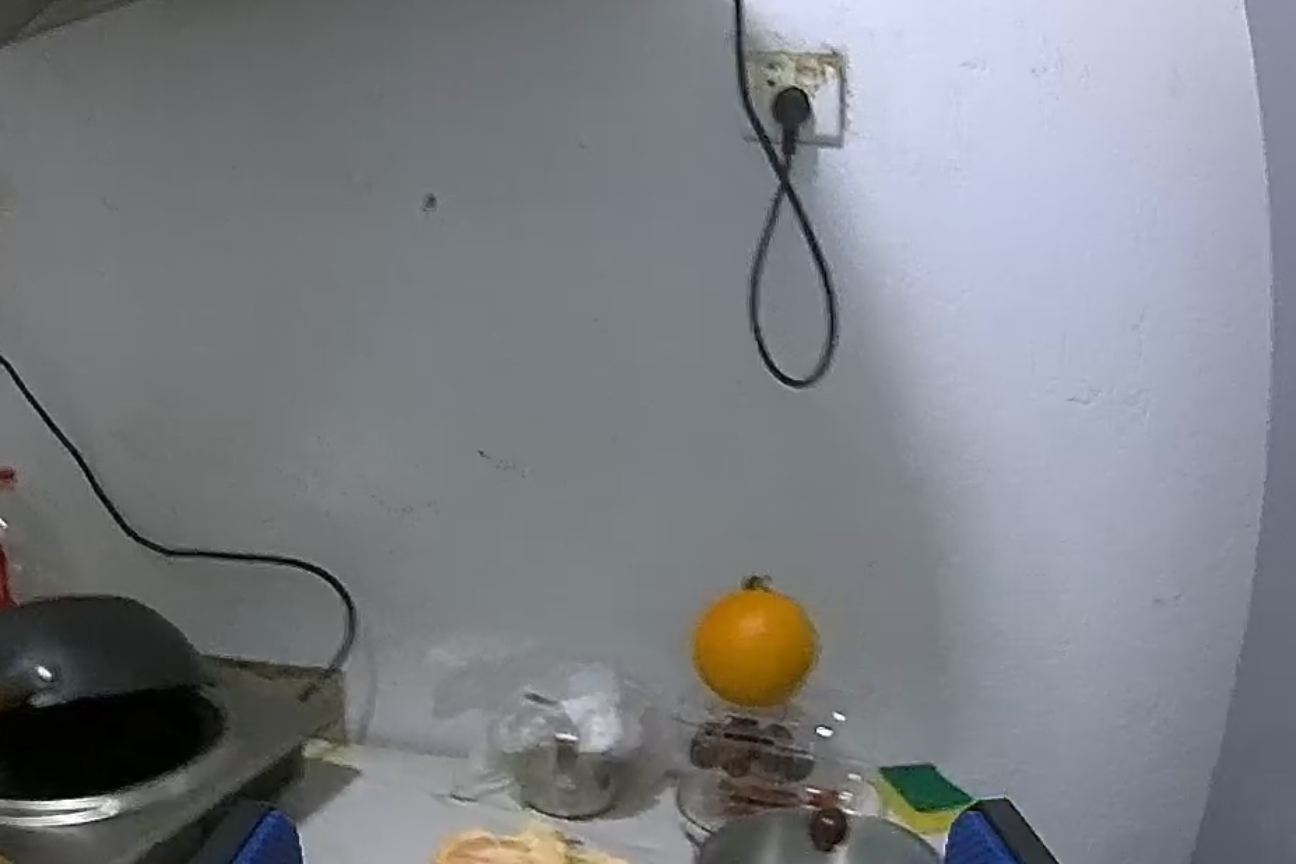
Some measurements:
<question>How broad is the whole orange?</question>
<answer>9.1 cm</answer>
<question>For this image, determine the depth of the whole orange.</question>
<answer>62.7 cm</answer>
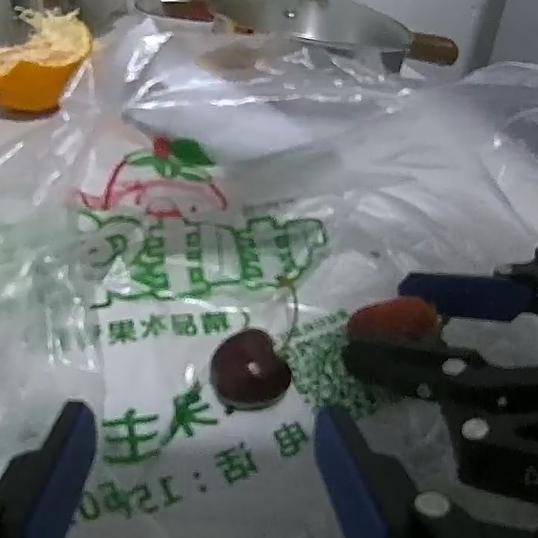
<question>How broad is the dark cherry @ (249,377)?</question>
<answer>2.6 cm</answer>
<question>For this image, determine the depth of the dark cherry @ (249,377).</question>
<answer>15.7 cm</answer>
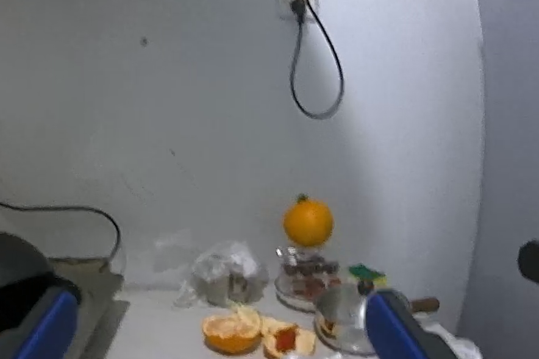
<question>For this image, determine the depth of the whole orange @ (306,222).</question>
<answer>66.6 cm</answer>
